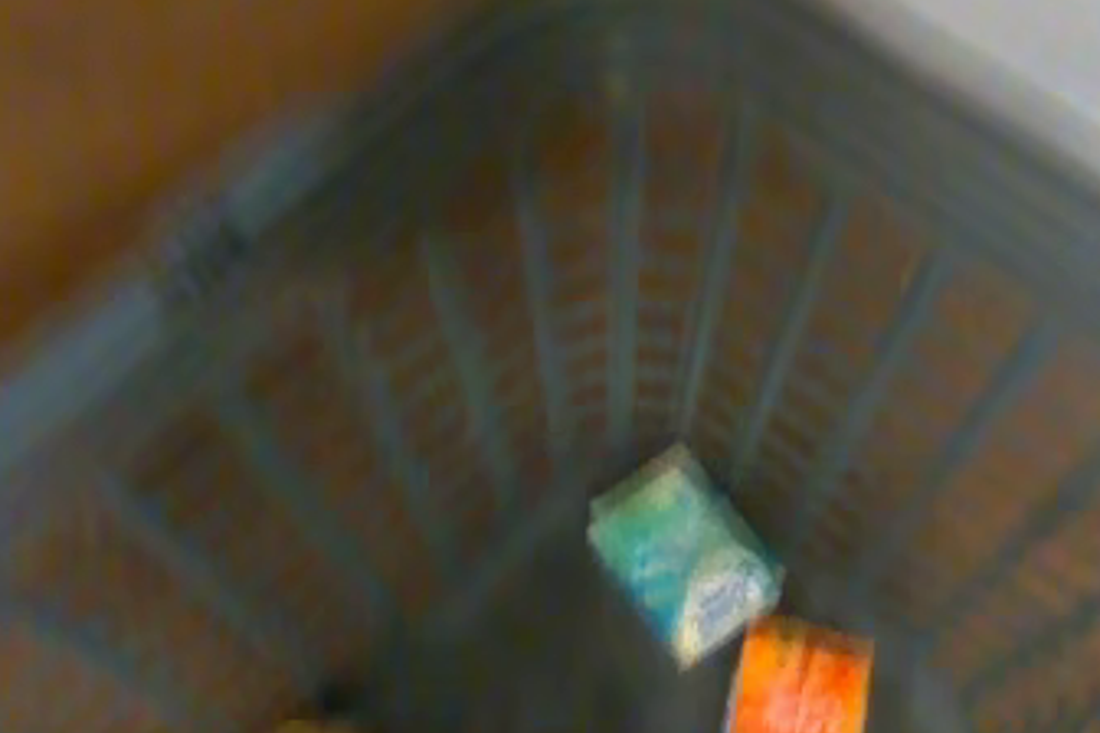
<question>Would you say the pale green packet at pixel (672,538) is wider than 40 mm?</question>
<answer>Yes</answer>
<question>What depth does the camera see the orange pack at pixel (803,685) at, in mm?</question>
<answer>438</answer>
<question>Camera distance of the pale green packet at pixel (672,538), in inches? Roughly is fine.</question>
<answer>18</answer>
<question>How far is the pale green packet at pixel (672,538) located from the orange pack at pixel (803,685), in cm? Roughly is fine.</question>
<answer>8</answer>
